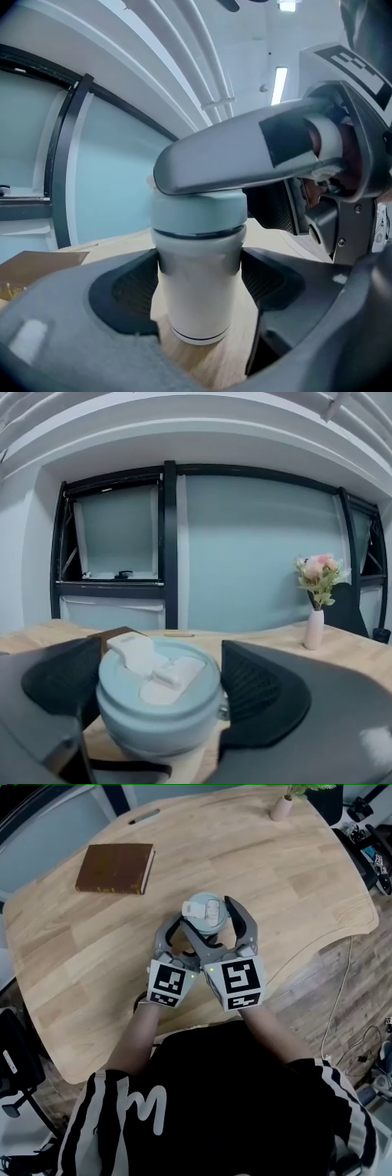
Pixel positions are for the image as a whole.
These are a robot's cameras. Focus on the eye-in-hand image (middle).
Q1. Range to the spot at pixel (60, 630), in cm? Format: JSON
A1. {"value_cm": 45.3}

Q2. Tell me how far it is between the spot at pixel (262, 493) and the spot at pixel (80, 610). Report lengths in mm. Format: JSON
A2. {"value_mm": 1722}

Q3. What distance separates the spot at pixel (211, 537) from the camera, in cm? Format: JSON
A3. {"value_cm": 99.1}

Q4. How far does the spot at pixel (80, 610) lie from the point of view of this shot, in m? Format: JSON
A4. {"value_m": 0.905}

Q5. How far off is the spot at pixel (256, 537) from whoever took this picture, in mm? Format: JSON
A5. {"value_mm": 1029}

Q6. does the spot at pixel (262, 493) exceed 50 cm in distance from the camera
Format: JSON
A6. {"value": true}

